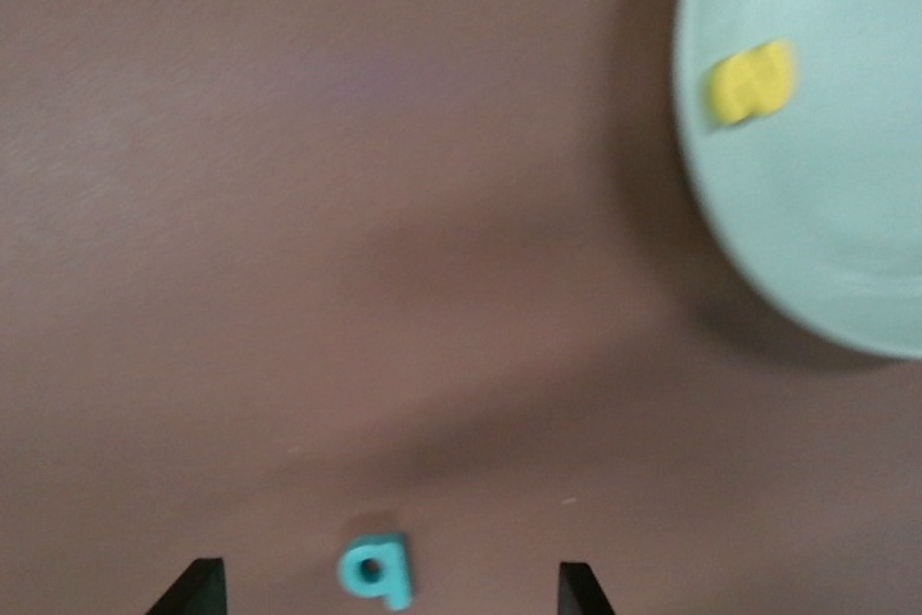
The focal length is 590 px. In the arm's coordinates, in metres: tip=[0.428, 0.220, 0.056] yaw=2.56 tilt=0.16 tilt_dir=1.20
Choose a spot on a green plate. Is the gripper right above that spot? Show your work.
Green plate: at (808, 190)
Going straight down, the gripper lands at: (400, 472)
Error right in the image ≈ 0.138 m
Error up in the image ≈ 0.103 m
Image right, in the arm's axes = (cos(yaw), sin(yaw)) = (cos(2.56), sin(2.56)) = (-0.836, 0.549)
Image up, in the arm's axes = (-sin(yaw), cos(yaw)) = (-0.549, -0.836)
Move = error right × image right + error up × image up = 0.138 × (-0.836, 0.549) + 0.103 × (-0.549, -0.836) = (-0.172, -0.010) m
Target = tip + move = (0.428, 0.220) + (-0.172, -0.010) = (0.256, 0.210) m
Distance to move = √((-0.172)² + (-0.010)²) = 0.172 m
Lined up (within 0.02 m)? 0.172 ≥ 0.02, so no
